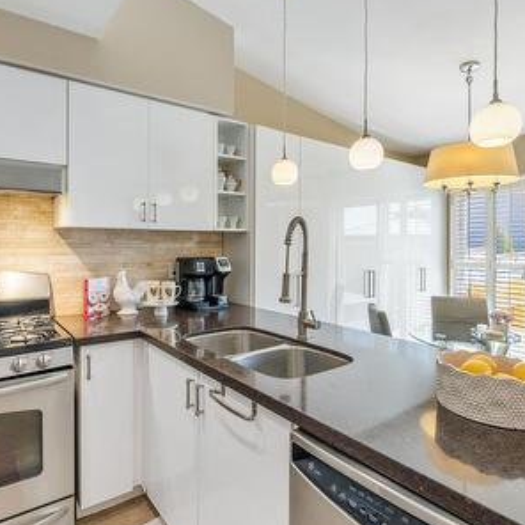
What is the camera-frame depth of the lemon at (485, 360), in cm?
101.8
